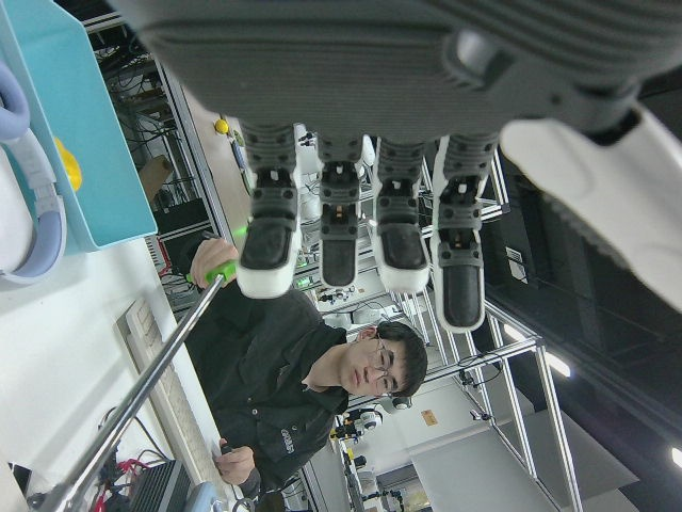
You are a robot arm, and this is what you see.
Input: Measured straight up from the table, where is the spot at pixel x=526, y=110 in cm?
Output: 36.7
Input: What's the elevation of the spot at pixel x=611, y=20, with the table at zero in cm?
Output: 37.3
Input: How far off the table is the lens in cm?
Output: 32.9
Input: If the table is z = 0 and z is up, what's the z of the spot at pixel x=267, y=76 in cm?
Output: 33.0
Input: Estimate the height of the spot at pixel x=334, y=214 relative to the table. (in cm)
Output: 34.0
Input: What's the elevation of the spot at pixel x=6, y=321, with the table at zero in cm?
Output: 0.0
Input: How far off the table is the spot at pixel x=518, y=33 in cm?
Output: 36.3
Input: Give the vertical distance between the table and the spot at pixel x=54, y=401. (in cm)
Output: 0.0
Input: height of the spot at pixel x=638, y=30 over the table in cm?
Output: 37.6
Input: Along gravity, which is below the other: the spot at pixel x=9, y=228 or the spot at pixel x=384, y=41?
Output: spot at pixel x=9, y=228
